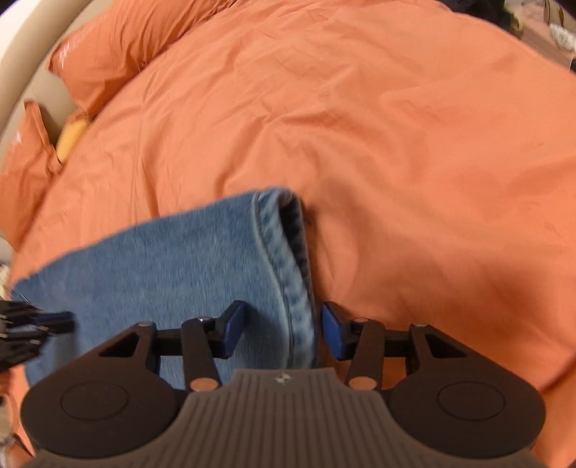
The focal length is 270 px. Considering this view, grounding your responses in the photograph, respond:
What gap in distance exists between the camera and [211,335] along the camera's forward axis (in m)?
0.092

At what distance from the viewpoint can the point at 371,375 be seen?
60 millimetres

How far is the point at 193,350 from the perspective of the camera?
73mm

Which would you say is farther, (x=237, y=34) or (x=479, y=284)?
(x=237, y=34)

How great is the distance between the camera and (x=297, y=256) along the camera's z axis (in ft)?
0.488

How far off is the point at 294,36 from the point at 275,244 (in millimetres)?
291

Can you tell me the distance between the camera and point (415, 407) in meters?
0.046

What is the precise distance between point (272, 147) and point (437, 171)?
0.133m

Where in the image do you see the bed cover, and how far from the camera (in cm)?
(396, 143), 16.3 cm

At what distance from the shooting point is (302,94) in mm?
220

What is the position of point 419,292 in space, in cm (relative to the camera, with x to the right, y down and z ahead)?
(7.2, 2.7, 13.1)

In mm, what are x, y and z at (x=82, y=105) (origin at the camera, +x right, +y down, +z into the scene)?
(-734, -493, 642)

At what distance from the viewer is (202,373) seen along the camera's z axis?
0.202ft

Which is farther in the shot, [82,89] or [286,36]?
[82,89]

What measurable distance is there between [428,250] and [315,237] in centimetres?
6.9

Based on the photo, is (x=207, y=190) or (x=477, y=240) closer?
(x=477, y=240)

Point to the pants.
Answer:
(172, 259)

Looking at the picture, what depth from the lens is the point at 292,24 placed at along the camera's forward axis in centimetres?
28.3

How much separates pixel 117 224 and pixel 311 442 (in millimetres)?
361
